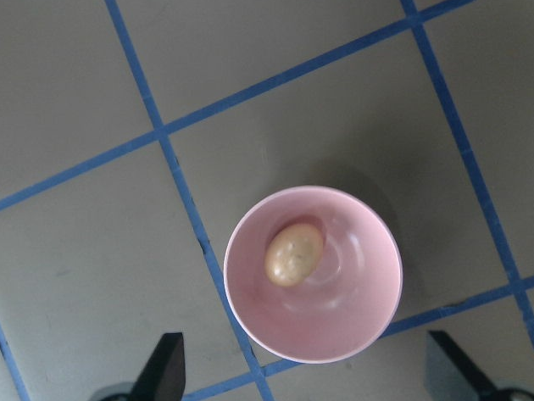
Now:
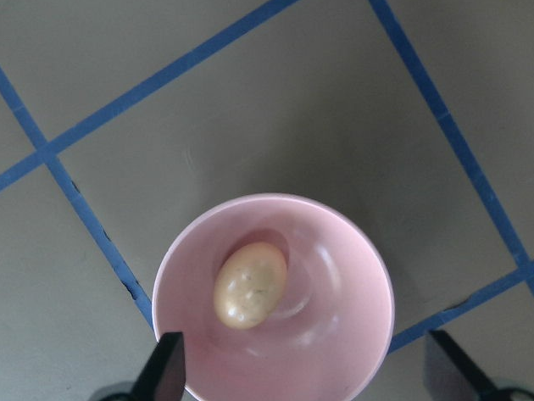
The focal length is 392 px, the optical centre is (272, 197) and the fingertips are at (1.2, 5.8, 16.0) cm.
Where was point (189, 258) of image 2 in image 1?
[254, 226]
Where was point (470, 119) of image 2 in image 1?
[487, 157]
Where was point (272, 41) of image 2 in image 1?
[343, 74]
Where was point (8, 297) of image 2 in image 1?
[112, 236]
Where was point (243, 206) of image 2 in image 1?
[299, 194]
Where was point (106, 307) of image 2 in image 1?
[182, 256]
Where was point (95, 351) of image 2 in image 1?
[167, 289]
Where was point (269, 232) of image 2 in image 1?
[314, 218]
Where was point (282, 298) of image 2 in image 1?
[315, 271]
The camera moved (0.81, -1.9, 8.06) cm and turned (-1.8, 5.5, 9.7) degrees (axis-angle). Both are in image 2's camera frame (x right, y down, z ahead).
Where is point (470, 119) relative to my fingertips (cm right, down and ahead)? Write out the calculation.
Match in image 1: (487, 157)
Lens distortion: small
Without the rotation = (487, 157) rotated by (1.8, -5.5, -9.7) degrees = (431, 115)
Parallax in x = 431 - 470 = -39 px
Pixels from centre = 431 - 272 = 159 px
Depth = (focal length * move right - pixels from centre * move ahead) / parallax = (392 * 0.81 - 159 * 8.06) / (-39) = (317.52 - 1281.54) / (-39) = -964.02 / (-39) = 24.7 cm
Right of the camera = (x - centre x) * depth / focal length = (470 - 272) * 24.7 / 392 = 12.5 cm
Down from the camera = (y - centre y) * depth / focal length = (119 - 197) * 24.7 / 392 = -4.9 cm
From the fingertips = (right, down, depth) - fingertips = (12.5, -4.9, 24.7) - (1.2, 5.8, 16.0) = (11.3, -10.7, 8.7) cm
Between the fingers? no
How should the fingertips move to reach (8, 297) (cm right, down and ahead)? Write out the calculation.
Match in image 1: (112, 236)
Lens distortion: small
Without the rotation = (112, 236) rotated by (1.8, -5.5, -9.7) degrees = (75, 256)
Parallax in x = 75 - 8 = 67 px
Pixels from centre = 75 - 272 = -197 px
Depth = (focal length * move right - pixels from centre * move ahead) / parallax = (392 * 0.81 - (-197) * 8.06) / 67 = (317.52 - (-1587.82)) / 67 = 1905.34 / 67 = 28.4 cm
Right of the camera = (x - centre x) * depth / focal length = (8 - 272) * 28.4 / 392 = -19.1 cm
Down from the camera = (y - centre y) * depth / focal length = (297 - 197) * 28.4 / 392 = 7.2 cm
From the fingertips = (right, down, depth) - fingertips = (-19.1, 7.2, 28.4) - (1.2, 5.8, 16.0) = (-20.3, 1.4, 12.4) cm
Between the fingers? no
